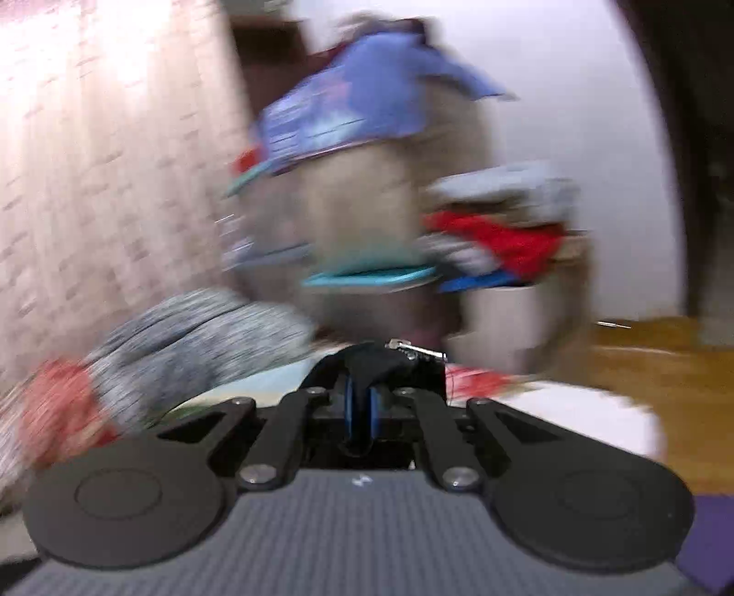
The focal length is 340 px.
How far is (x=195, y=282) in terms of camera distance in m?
1.293

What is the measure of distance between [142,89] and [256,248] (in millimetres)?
904

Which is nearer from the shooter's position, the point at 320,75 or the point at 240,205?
the point at 320,75

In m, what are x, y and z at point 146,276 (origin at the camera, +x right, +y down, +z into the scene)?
(-0.833, -0.069, 1.159)

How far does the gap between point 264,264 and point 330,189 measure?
1.663ft

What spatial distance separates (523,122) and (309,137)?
960 millimetres

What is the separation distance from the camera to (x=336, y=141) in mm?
615

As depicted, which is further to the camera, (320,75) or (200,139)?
(200,139)

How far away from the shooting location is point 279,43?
4.934ft

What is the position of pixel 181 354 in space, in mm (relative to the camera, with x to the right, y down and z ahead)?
(-398, 135, 688)

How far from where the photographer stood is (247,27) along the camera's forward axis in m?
1.365

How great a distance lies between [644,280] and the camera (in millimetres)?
1007

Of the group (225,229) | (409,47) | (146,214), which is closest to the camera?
(409,47)

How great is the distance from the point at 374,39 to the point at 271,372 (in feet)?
2.186

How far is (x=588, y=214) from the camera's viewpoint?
110.3cm

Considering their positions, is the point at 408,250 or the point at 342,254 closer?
the point at 408,250

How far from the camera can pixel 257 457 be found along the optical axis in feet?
0.198

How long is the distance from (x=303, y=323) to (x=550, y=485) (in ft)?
2.575

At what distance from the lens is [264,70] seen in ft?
4.821

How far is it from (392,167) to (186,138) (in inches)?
42.98

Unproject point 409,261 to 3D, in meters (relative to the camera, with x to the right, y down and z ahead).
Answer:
(0.091, -0.060, 0.612)

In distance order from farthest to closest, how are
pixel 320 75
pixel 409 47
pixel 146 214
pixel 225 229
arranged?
pixel 225 229 > pixel 146 214 > pixel 320 75 > pixel 409 47

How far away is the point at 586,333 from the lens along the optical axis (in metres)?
0.619
